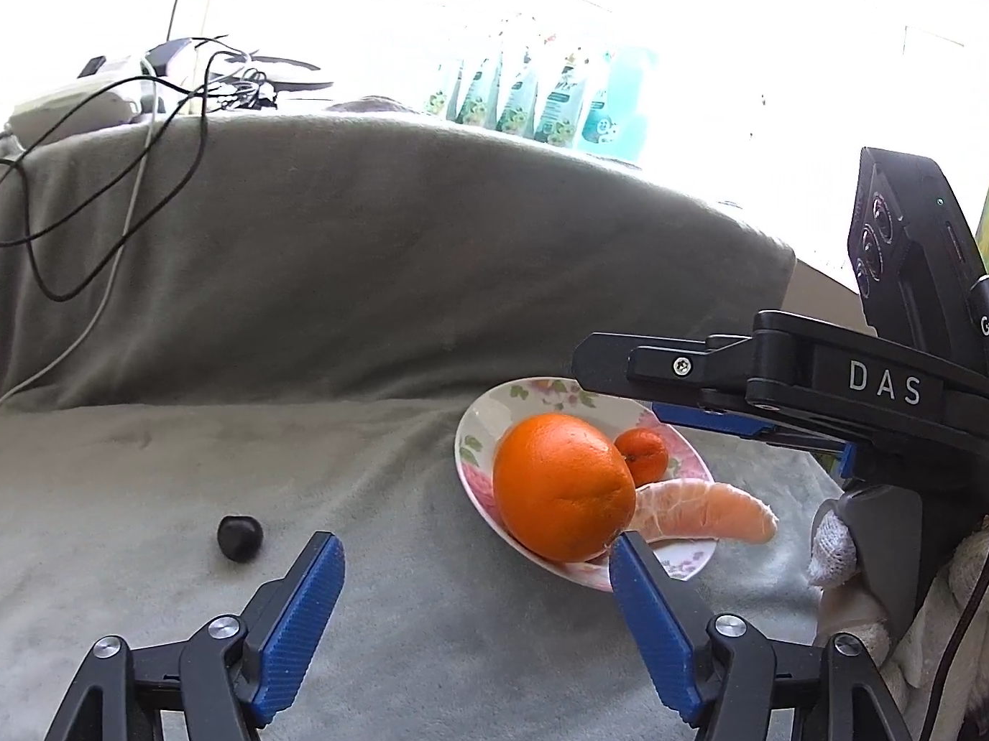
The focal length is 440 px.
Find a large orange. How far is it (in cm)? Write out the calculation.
Position in the image: (563, 487)
Edges: (516, 538), (604, 434)
Span in the image = √((604 − 516)² + (538 − 434)²) = 136 px
Physical span ≈ 6.2 cm
Distance from the camera = focal length × physical span ÷ span in the image = 440 × 6.2 ÷ 136 = 20.1 cm
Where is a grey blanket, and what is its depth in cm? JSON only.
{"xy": [479, 720], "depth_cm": 16.2}
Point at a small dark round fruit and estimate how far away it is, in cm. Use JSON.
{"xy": [240, 535], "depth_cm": 19.0}
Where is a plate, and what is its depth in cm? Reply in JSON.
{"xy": [512, 402], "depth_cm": 30.8}
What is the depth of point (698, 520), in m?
0.24
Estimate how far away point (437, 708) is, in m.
0.16
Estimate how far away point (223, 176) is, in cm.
21.0
